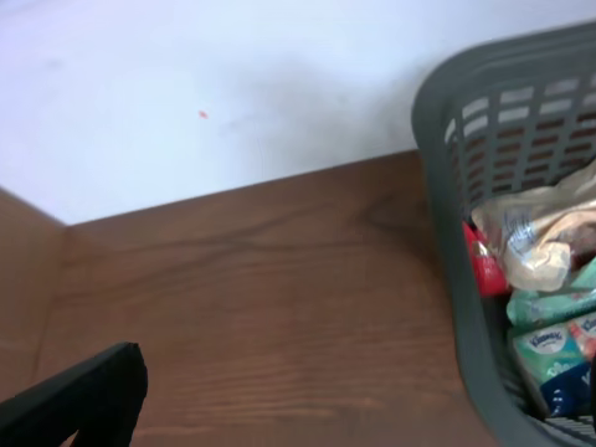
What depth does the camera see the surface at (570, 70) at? about 11.9 inches
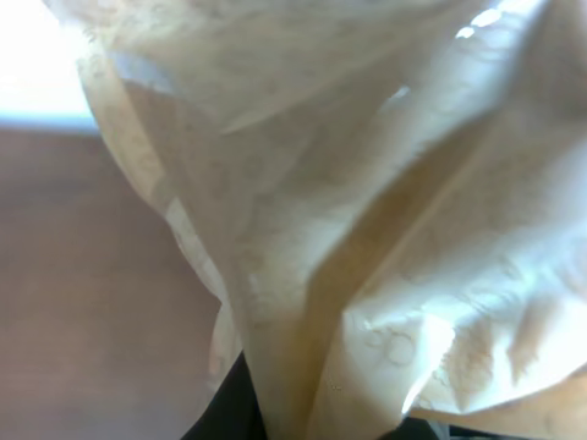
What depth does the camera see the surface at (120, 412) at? about 16.0 inches
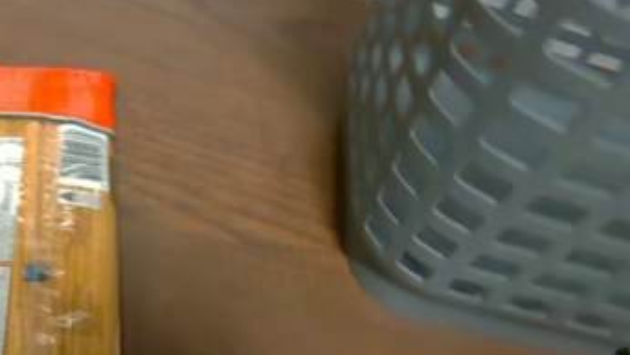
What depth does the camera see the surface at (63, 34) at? about 16.6 inches
